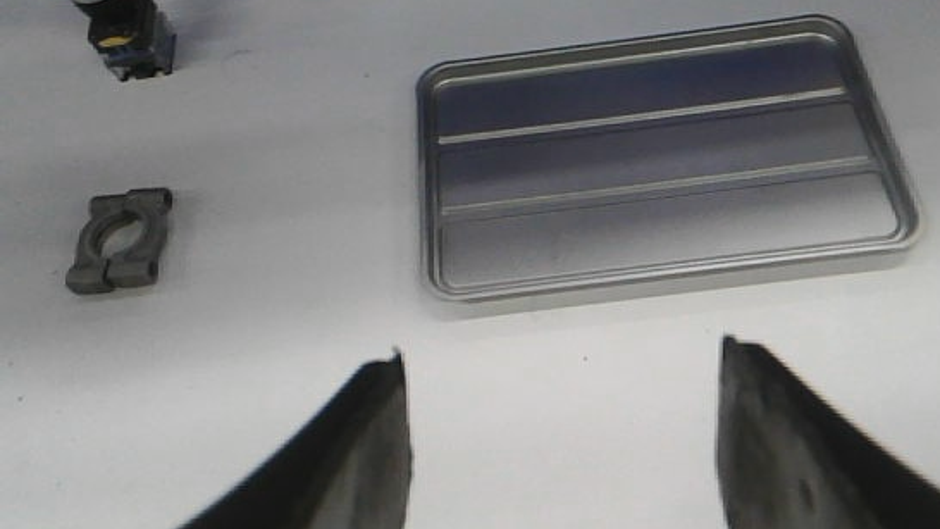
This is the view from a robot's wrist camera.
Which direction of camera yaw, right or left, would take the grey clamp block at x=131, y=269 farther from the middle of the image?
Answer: Right.
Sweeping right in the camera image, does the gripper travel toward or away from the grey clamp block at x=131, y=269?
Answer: Away from.
